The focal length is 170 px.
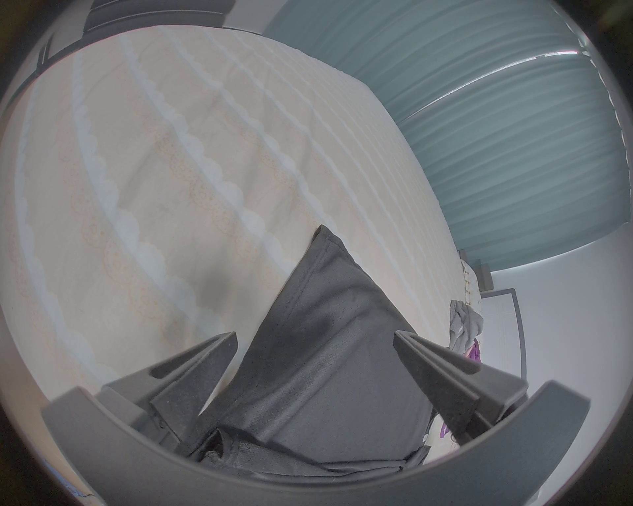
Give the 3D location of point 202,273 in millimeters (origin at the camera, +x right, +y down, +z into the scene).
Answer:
(-77, 13, 102)

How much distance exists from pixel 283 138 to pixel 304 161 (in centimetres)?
3.9

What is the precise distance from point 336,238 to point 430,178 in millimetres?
1513

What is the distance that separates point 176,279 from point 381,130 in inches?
27.53

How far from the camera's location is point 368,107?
0.533 m

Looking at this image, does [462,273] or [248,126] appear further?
[462,273]

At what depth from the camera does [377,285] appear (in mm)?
211

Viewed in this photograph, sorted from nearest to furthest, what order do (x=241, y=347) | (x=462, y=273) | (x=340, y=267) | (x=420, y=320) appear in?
(x=241, y=347) → (x=340, y=267) → (x=420, y=320) → (x=462, y=273)

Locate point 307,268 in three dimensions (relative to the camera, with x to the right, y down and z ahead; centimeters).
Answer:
(-0.8, 1.3, 15.4)

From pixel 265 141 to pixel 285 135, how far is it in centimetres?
3.7

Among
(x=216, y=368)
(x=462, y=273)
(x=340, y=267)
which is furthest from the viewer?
(x=462, y=273)

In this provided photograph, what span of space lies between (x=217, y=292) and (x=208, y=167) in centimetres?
10.0

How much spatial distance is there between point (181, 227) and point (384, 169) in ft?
1.380

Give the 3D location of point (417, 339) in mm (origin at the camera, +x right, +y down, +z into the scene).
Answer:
(53, 45, 75)

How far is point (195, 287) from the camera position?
0.320ft

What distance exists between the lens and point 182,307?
89 mm

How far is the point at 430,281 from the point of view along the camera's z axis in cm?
41.2

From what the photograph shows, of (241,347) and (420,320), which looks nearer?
(241,347)

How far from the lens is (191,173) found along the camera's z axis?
0.351 ft

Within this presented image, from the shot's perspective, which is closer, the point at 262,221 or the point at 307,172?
the point at 262,221

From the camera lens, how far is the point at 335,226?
202mm

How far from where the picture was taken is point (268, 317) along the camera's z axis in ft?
0.402

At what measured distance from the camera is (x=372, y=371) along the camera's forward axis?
0.586ft
